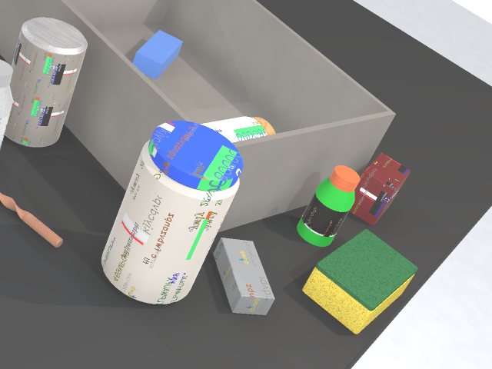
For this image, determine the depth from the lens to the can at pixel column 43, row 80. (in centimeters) It's roughly 83.3 cm from the lens.
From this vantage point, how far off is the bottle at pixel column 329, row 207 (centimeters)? About 90.8 cm.
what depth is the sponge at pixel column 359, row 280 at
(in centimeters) The depth is 84.6 cm.
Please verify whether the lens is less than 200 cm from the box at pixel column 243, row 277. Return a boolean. true
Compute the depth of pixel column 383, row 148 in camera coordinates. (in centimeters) 118.6 cm from the camera.
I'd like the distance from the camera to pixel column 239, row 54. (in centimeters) It's roughly 114.0 cm from the lens.
